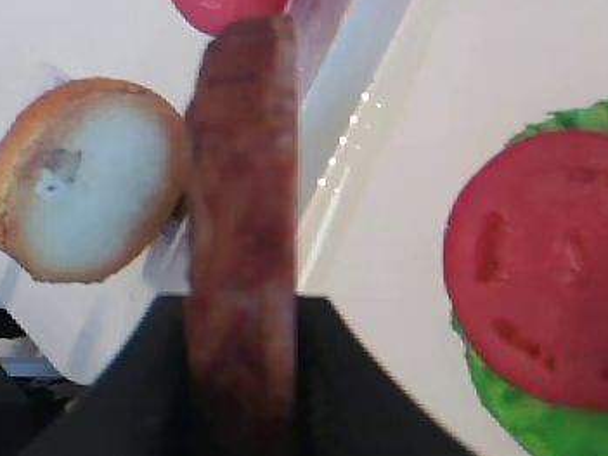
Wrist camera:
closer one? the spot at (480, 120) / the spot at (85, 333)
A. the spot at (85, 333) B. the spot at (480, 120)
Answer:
B
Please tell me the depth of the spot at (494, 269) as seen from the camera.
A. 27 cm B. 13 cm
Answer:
A
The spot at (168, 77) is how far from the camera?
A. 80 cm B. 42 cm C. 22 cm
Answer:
B
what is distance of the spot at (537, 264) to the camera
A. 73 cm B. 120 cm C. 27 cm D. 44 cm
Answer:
C
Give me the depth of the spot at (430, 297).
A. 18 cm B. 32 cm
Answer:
B
